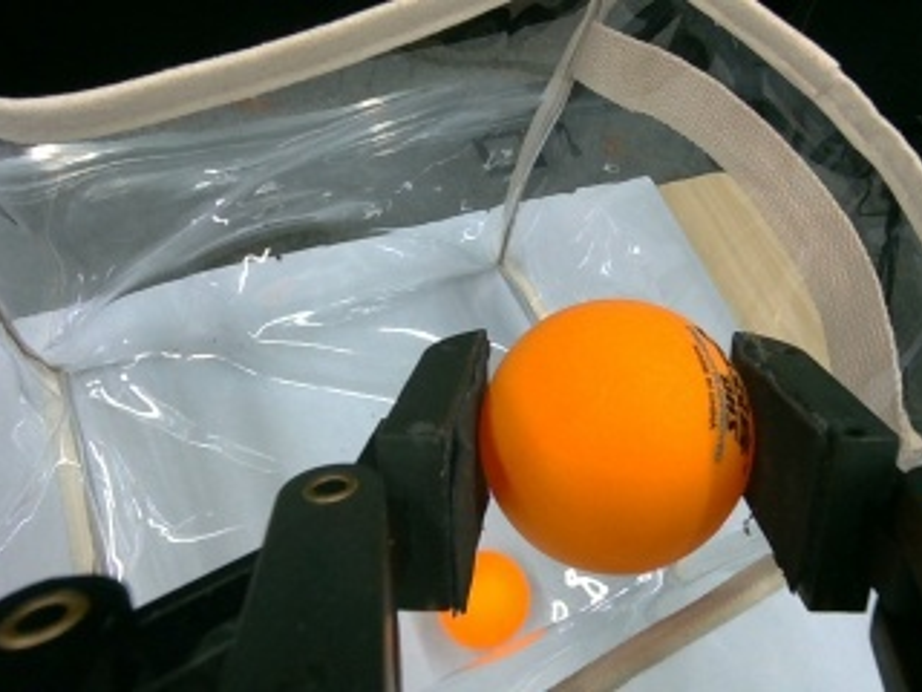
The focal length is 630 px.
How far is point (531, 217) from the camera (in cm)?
39.3
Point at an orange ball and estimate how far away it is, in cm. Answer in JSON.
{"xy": [479, 627], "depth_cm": 25.6}
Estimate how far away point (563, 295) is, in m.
0.373
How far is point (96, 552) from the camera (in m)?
0.262
